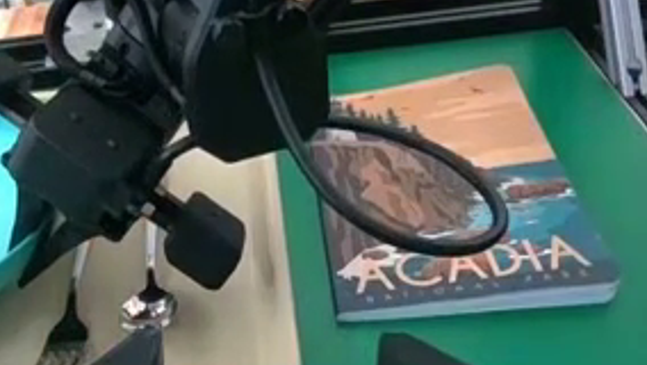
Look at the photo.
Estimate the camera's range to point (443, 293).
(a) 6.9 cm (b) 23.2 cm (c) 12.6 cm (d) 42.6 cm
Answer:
(d)
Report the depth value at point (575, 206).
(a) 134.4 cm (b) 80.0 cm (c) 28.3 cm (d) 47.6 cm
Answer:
(d)
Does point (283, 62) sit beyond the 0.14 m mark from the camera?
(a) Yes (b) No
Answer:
(a)
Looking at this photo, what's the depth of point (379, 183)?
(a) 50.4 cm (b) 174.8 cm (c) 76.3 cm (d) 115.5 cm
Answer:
(a)
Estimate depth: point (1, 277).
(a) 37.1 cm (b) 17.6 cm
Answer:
(a)
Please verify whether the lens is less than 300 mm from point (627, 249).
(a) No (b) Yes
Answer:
(a)
